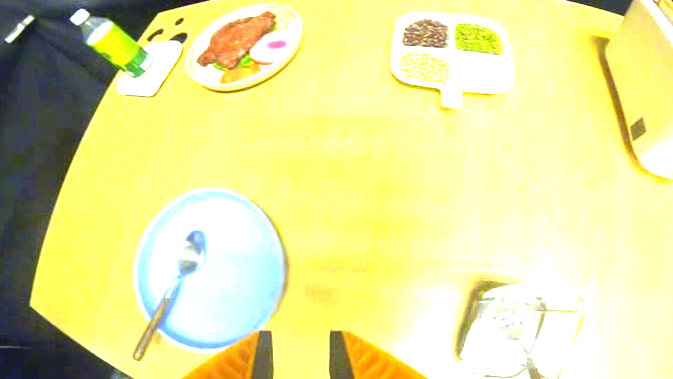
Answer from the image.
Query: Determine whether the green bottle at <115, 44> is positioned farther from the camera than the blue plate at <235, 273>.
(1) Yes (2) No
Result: 1
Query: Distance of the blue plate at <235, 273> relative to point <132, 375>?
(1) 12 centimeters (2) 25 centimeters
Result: 2
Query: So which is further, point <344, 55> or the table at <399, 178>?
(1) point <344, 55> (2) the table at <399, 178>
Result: 1
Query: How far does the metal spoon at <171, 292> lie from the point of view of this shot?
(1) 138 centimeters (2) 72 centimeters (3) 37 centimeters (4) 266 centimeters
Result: 3
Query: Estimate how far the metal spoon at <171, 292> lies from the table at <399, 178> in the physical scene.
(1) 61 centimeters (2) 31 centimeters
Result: 2
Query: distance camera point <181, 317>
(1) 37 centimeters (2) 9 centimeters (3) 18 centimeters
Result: 1
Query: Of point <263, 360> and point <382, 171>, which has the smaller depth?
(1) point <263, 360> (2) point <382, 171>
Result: 1
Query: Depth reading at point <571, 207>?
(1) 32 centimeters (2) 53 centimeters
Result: 1
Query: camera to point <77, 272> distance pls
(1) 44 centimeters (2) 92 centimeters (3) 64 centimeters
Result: 1
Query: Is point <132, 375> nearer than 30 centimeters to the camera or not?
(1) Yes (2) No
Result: 2
